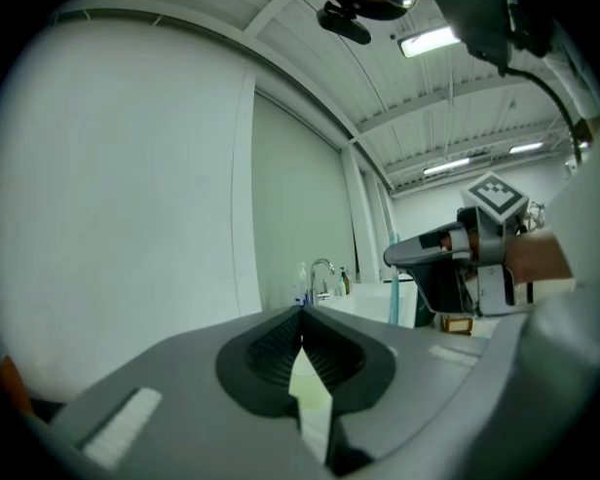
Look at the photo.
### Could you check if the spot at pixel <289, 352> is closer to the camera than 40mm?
nope

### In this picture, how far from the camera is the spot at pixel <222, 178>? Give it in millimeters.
529mm

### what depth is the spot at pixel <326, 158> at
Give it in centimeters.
170.6cm

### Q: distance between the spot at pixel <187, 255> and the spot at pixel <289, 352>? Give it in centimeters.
46.8cm

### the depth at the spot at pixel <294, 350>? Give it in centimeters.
9.7cm

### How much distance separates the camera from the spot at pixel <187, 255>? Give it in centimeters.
40.2cm

